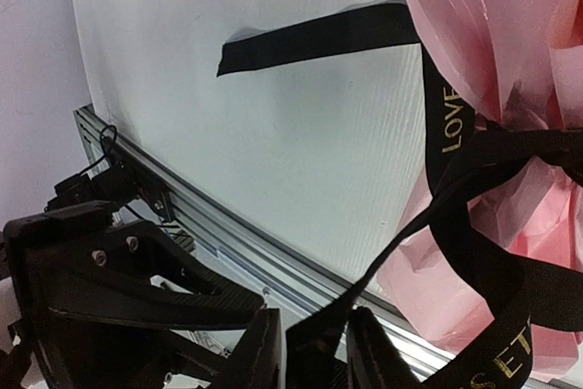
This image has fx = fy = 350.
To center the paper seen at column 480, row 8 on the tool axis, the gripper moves 2.1 in right and 3.4 in up.
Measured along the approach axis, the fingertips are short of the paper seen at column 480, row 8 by 1.9 in.
